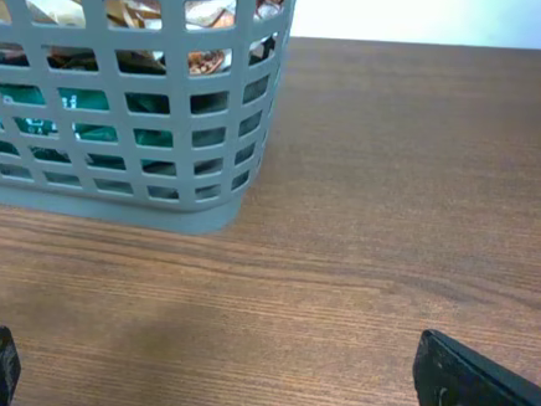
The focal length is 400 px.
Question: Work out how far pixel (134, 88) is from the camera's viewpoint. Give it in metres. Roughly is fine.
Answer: Its depth is about 0.19 metres.

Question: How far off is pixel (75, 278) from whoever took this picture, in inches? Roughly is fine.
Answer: I'd estimate 10 inches.

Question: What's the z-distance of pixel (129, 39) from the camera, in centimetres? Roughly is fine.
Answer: About 17 centimetres.

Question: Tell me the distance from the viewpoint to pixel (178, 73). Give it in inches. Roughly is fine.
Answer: I'd estimate 7 inches.

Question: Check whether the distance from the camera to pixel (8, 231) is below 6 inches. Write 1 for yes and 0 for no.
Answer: 0

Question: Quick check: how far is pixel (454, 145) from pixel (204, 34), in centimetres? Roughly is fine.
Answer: Approximately 31 centimetres.

